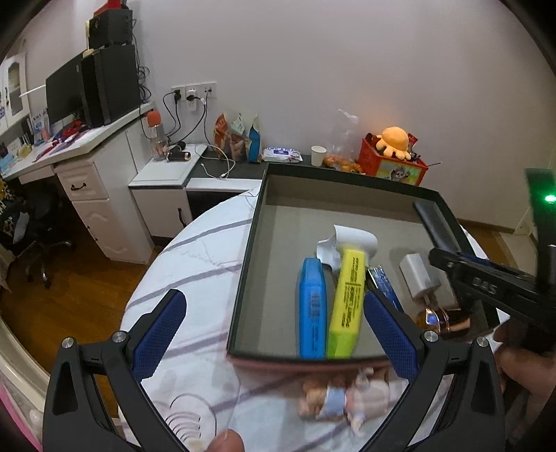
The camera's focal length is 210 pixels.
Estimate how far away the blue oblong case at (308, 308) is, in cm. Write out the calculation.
Physical size ≈ 2.6 cm
Edge pixels: (298, 308), (327, 308)
Apparent size = 327 − 298 = 29 px
Depth = focal length × physical size / apparent size = 210 × 2.6 / 29 = 18.8 cm
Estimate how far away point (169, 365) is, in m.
0.15
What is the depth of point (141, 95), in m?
0.83
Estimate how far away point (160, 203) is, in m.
0.91
